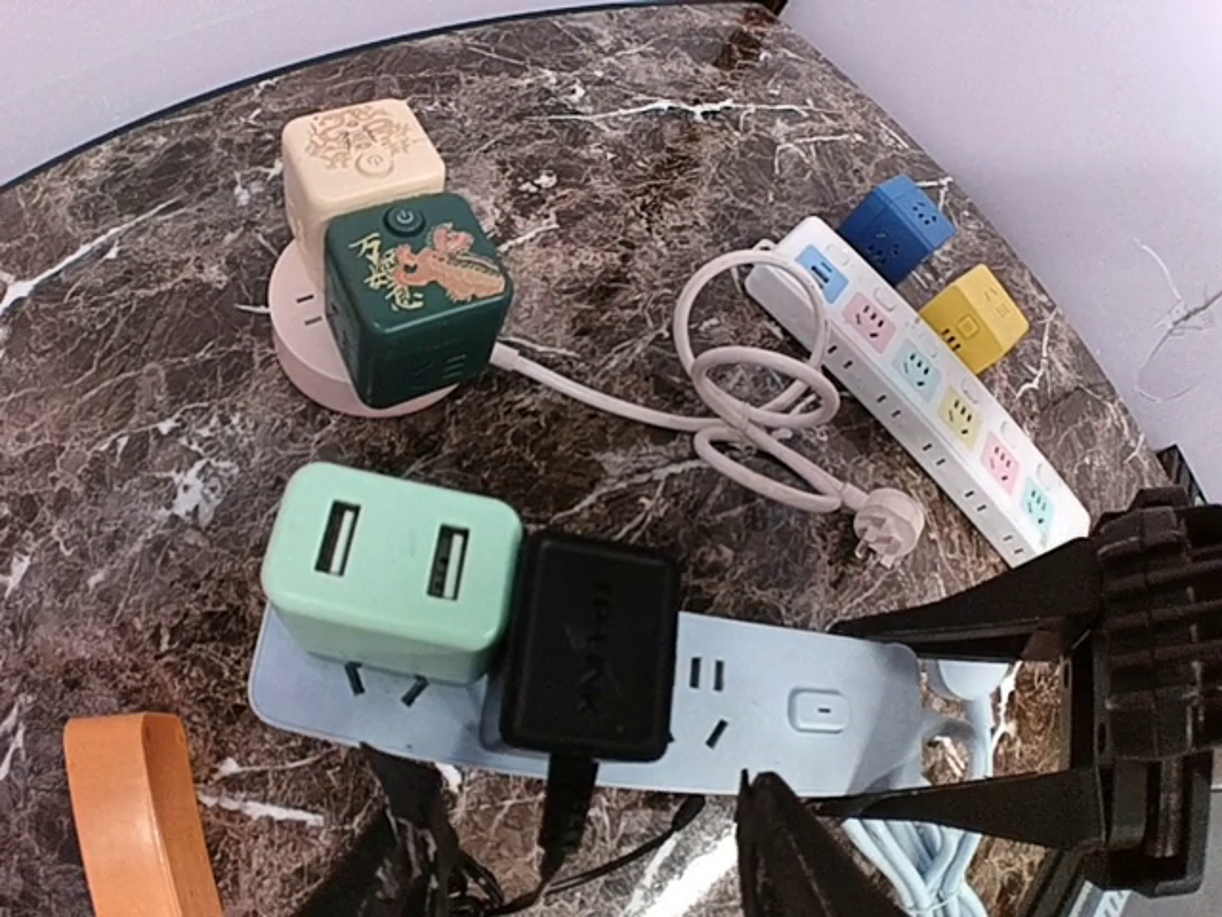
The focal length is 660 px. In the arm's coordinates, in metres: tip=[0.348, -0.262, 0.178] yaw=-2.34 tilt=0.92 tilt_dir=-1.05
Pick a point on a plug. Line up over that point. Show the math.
Plug: pixel (388, 572)
Spot straight below the gripper: (589, 805)
Error right in the picture ≈ -0.036 m
Error up in the picture ≈ 0.036 m
Picture right, in the arm's axes = (cos(yaw), sin(yaw)) = (cos(-2.34), sin(-2.34)) = (-0.696, -0.718)
Picture up, in the arm's axes = (-sin(yaw), cos(yaw)) = (0.718, -0.696)
Move = error right × picture right + error up × picture up = -0.036 × (-0.696, -0.718) + 0.036 × (0.718, -0.696) = (0.051, 0.001) m
New position = tip + move = (0.348, -0.262) + (0.051, 0.001) = (0.399, -0.261) m
Length of the move = √(0.051² + 0.001²) = 0.051 m
Already lined up (within 0.02 m)? 0.051 ≥ 0.02, so no
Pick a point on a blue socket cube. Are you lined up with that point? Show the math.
Blue socket cube: pixel (898, 228)
Spot straight below the gripper: (589, 805)
Error right in the picture ≈ 0.251 m
Error up in the picture ≈ 0.318 m
Picture right, in the arm's axes = (cos(yaw), sin(yaw)) = (cos(-2.34), sin(-2.34)) = (-0.696, -0.718)
Picture up, in the arm's axes = (-sin(yaw), cos(yaw)) = (0.718, -0.696)
Move = error right × picture right + error up × picture up = 0.251 × (-0.696, -0.718) + 0.318 × (0.718, -0.696) = (0.054, -0.402) m
New position = tip + move = (0.348, -0.262) + (0.054, -0.402) = (0.402, -0.664) m
Length of the move = √(0.054² + (-0.402)²) = 0.406 m
Lined up (within 0.02 m)? 0.406 ≥ 0.02, so no
